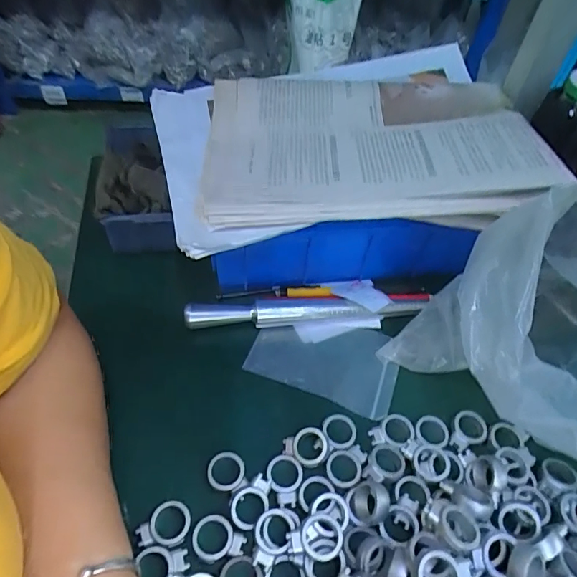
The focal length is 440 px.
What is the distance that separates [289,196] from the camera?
33.8cm

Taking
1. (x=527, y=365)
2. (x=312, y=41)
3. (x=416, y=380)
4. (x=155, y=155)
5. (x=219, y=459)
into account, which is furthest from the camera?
(x=312, y=41)

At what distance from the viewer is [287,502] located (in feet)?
0.998

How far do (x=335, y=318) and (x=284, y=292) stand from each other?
0.055 m

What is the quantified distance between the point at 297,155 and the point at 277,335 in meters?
0.155

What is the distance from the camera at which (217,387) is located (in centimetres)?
37.1

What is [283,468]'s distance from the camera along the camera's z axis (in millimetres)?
318

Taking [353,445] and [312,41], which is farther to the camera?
[312,41]

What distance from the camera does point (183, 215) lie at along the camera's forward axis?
0.351 m

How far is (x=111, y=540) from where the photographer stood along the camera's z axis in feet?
0.805

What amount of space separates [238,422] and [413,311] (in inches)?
7.30

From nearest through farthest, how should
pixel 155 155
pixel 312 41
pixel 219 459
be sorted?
1. pixel 219 459
2. pixel 155 155
3. pixel 312 41

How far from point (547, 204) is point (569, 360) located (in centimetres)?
16.3

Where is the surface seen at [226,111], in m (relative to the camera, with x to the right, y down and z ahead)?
(-0.067, -0.192, 0.482)

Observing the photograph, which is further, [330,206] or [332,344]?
[332,344]

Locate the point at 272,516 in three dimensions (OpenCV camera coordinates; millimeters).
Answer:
(-11, 149, 289)

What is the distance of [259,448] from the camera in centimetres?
32.6

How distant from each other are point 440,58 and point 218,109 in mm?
243

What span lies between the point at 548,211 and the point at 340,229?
0.149 meters

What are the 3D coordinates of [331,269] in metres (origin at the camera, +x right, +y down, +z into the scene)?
(0.040, -0.018, 0.412)

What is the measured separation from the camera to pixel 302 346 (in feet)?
1.282

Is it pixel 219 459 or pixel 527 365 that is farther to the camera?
pixel 219 459

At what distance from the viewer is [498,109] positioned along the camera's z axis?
38.7cm
